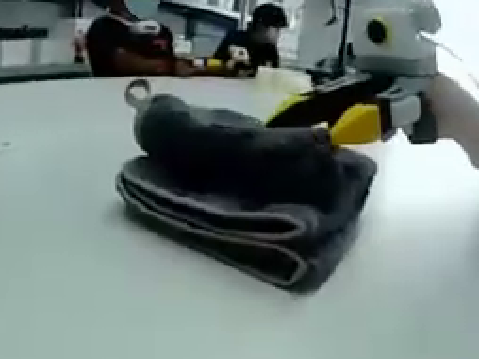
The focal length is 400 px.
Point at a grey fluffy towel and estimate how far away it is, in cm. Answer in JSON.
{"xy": [249, 195], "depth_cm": 26.4}
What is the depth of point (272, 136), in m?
0.257
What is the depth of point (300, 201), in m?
0.252
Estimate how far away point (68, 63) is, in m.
2.317
